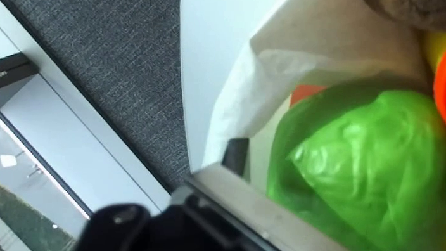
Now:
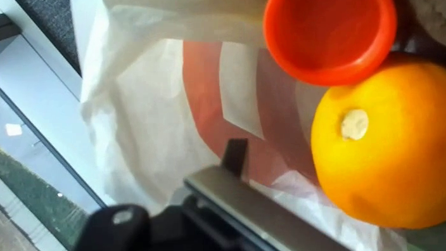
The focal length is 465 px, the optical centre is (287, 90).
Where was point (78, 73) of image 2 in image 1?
[98, 112]
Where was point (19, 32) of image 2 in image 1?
[37, 70]
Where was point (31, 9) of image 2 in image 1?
[50, 47]
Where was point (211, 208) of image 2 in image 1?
on the gripper
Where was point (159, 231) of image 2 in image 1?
on the gripper
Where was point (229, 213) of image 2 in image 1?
on the gripper
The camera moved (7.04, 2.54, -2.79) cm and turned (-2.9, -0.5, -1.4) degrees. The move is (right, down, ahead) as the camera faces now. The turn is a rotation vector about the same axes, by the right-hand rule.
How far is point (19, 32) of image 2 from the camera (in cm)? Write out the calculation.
Match in image 1: (37, 70)
Lens distortion: small
Corrected for the turn = (37, 70) rotated by (2.9, 0.5, 1.4) degrees = (42, 40)
Disparity in x = 42 - 19 = 23 px
Pixels from centre = 42 - 287 = -245 px
Depth = (focal length · move right - pixels from centre · move ahead) / disparity = (465 · 7.04 - (-245) · (-2.79)) / 23 = (3273.6 - 683.55) / 23 = 2590.05 / 23 = 112.6 cm
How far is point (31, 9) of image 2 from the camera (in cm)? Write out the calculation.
Match in image 1: (50, 47)
Lens distortion: small
Corrected for the turn = (50, 47) rotated by (2.9, 0.5, 1.4) degrees = (55, 18)
Disparity in x = 55 - 31 = 24 px
Pixels from centre = 55 - 287 = -232 px
Depth = (focal length · move right - pixels from centre · move ahead) / disparity = (465 · 7.04 - (-232) · (-2.79)) / 24 = (3273.6 - 647.28) / 24 = 2626.32 / 24 = 109.4 cm
